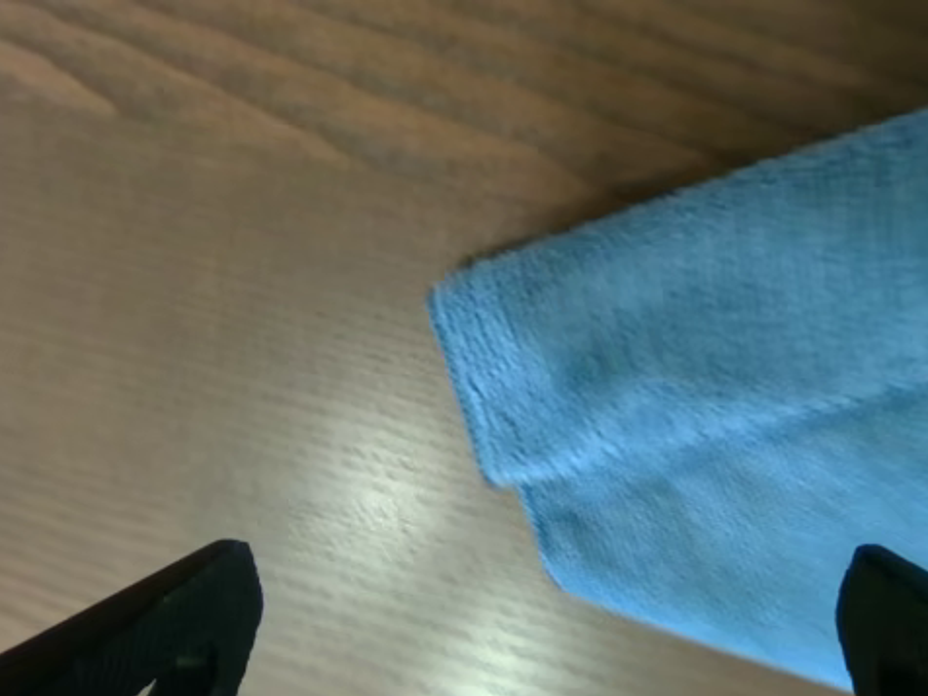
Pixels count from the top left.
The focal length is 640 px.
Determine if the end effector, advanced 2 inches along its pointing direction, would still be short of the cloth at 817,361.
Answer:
yep
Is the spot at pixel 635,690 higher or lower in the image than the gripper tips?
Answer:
In the image, the spot at pixel 635,690 appears lower than the gripper tips.
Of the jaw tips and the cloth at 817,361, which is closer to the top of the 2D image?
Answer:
The cloth at 817,361 is closer to the top edge than the jaw tips.
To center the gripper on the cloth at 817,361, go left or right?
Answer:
For the cloth at 817,361, it's right.
